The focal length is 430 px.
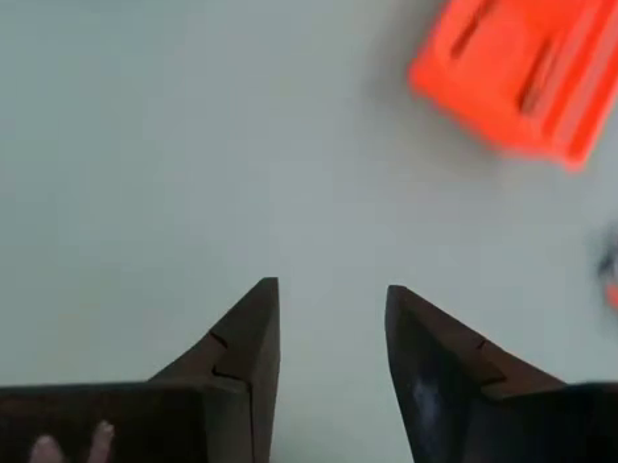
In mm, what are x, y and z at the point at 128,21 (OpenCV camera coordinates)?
(-104, -120, 241)

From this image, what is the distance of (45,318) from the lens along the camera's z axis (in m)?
0.229

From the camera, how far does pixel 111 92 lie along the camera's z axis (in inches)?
9.42

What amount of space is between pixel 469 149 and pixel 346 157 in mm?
92

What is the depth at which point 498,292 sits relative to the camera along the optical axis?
12.24 inches

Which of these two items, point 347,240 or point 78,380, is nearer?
point 78,380

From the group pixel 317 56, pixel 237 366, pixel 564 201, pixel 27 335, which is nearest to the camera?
pixel 237 366

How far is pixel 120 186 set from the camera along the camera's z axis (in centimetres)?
24.2

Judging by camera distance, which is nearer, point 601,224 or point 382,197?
point 382,197

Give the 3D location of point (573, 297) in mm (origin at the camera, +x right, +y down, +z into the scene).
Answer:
(201, 50, 331)

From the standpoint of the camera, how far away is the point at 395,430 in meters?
0.288

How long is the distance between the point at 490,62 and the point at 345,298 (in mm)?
191

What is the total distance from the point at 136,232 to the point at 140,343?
64 mm

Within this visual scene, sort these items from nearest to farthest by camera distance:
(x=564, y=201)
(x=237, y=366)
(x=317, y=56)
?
1. (x=237, y=366)
2. (x=317, y=56)
3. (x=564, y=201)

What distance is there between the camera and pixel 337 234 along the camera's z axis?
278 millimetres

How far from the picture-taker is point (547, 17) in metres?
0.315

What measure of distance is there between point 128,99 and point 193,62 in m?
0.044

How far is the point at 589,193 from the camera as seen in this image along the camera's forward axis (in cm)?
33.4

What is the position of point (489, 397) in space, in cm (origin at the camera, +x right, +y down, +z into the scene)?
(2.5, 2.3, 6.0)

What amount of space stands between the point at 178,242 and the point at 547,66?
0.938 ft

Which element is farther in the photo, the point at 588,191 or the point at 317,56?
the point at 588,191

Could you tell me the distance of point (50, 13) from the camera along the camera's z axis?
0.754ft

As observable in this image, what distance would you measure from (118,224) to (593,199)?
0.342 metres
